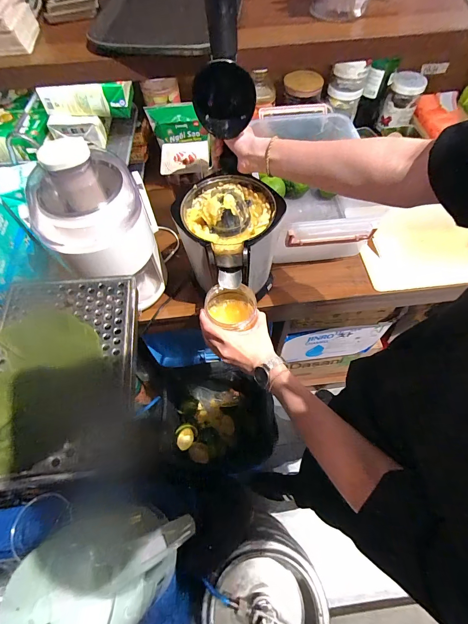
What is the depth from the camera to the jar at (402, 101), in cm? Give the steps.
Edges: (409, 71), (392, 131)
True size across the view: about 17.1 cm
Apparent size = sqrt((409 - 392)^2 + (131 - 71)^2) = 62 px
Focal length: about 300 px
Distance from the camera = focal length * true size / apparent size = 300 * 17.1 / 62 = 82.7 cm
